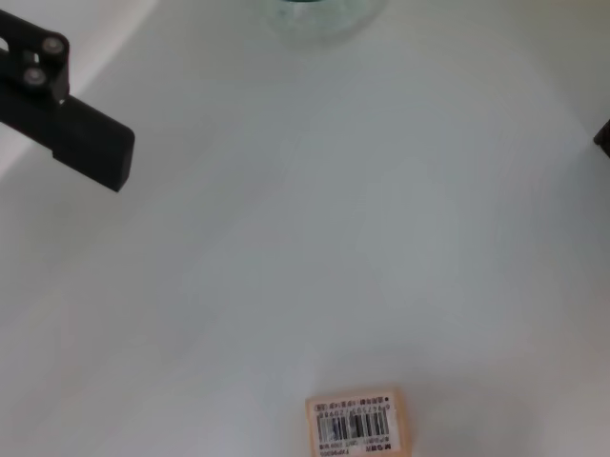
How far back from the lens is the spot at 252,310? 0.207 m.
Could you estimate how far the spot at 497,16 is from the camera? 0.226 m.
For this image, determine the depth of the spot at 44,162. 0.232 m.
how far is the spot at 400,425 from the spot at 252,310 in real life 0.064 m.
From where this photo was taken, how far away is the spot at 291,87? 0.228 m.
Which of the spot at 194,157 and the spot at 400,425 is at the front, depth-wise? The spot at 400,425.
